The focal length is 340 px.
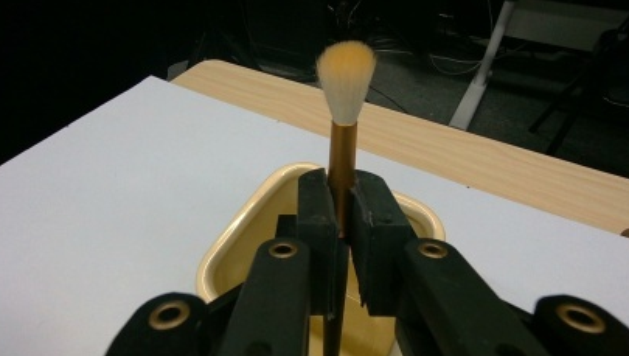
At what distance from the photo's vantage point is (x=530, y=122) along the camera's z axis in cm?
137.5

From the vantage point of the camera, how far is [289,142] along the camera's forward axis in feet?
1.131

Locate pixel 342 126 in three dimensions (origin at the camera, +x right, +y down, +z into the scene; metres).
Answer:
(0.008, -0.014, 0.092)

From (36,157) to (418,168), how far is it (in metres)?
0.385

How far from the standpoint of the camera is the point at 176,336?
0.053 meters

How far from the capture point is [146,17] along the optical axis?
4.021 feet

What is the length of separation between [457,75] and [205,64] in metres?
1.463

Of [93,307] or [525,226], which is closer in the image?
[93,307]

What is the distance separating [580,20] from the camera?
1199 millimetres

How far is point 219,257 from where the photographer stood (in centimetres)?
13.2

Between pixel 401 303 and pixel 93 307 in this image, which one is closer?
pixel 401 303

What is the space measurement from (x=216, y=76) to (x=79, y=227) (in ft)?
0.903

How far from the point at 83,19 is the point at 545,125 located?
1685 mm

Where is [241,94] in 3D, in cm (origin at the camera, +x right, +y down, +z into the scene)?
(-9.6, -11.0, 44.1)

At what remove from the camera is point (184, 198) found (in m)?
0.296

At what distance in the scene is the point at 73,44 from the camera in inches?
38.80

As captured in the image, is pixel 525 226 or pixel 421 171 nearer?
pixel 525 226

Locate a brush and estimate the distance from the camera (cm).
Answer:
[345, 108], 9.0 cm
